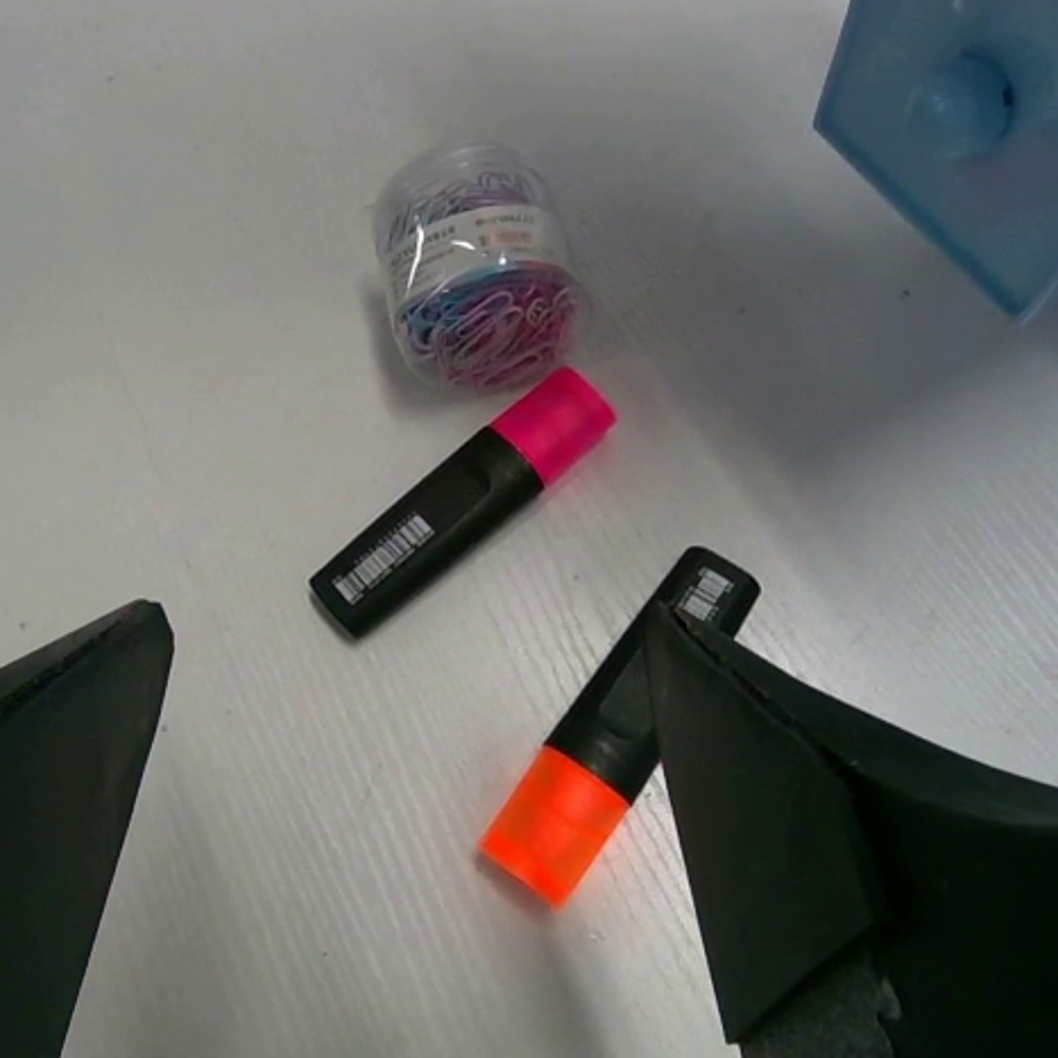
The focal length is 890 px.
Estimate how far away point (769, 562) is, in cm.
26.1
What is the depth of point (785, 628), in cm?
25.2
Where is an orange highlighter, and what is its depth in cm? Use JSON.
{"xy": [581, 787], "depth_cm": 22.6}
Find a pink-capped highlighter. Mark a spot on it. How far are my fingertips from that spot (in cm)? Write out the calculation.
Where the fingertips would meet: pixel (404, 626), depth: about 14.9 cm
Pink-capped highlighter: pixel (495, 474), depth: about 26.5 cm
Ahead = object depth - fingertip depth = 26.5 - 14.9 = 11.6 cm
Right of the fingertips: about 2.2 cm
Down from the fingertips: about -3.2 cm
Distance = sqrt(ahead^2 + right^2 + down^2) = sqrt(11.6^2 + 2.2^2 + (-3.2)^2) = 12.2 cm
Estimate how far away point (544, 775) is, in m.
0.23
